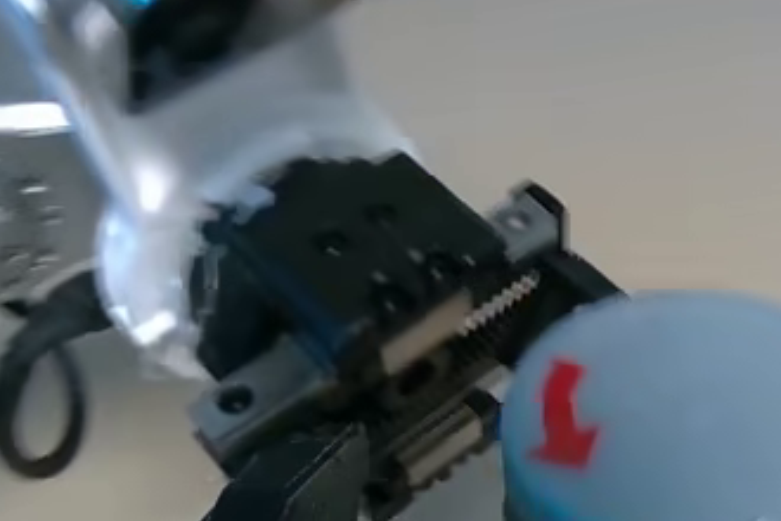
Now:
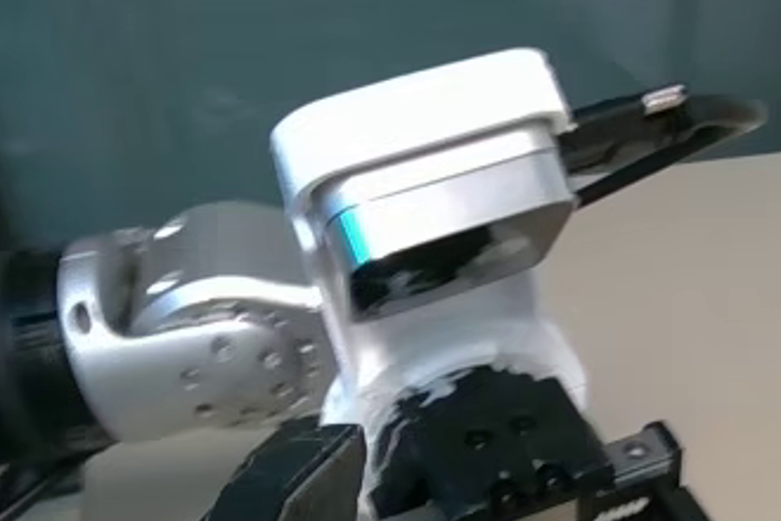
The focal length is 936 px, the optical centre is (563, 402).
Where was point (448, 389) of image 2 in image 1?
[267, 196]
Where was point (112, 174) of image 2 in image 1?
out of view
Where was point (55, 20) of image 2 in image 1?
out of view
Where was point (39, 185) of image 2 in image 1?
out of view
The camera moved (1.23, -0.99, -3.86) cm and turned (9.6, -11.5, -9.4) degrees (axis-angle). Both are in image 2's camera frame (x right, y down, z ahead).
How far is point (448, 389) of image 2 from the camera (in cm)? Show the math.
Match in image 1: (267, 196)
Lens distortion: small
With the camera's turn undone = (267, 196) rotated by (-9.6, 11.5, 9.4) degrees = (490, 333)
Disparity in y = 333 - 389 = -56 px
Pixels from centre = 333 - 402 = -69 px
Depth = (focal length * move down - pixels from centre * move ahead) / disparity = (936 * (-0.99) - (-69) * (-3.86)) / (-56) = (-926.64 - 266.34) / (-56) = -1192.98 / (-56) = 21.3 cm
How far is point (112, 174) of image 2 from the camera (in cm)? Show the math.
Match in image 1: out of view, so can't triangulate
Estimated depth ≈ 135.0 cm
